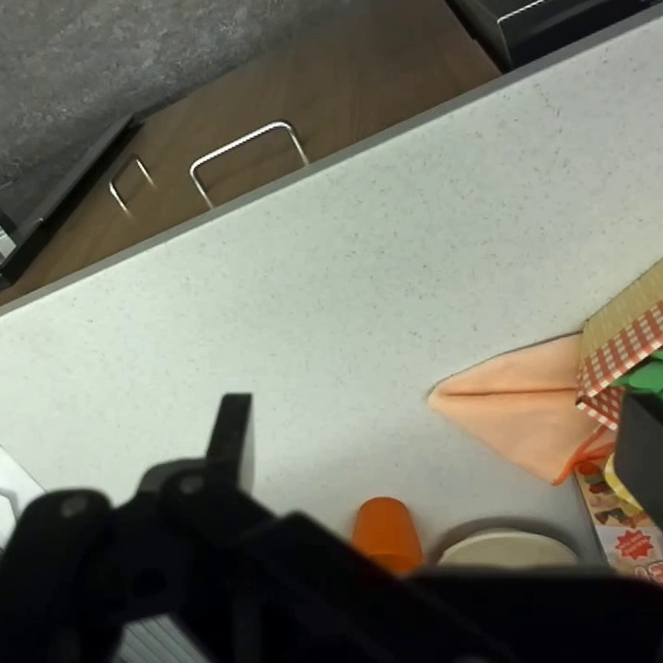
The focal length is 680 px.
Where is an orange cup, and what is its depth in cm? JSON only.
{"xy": [385, 529], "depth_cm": 66.3}
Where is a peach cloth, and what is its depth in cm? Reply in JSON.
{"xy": [517, 395], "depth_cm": 60.7}
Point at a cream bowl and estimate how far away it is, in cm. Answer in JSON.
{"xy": [509, 551], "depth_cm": 71.4}
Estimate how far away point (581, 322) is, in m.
0.560
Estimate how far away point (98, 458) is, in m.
0.699
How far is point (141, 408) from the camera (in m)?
0.657
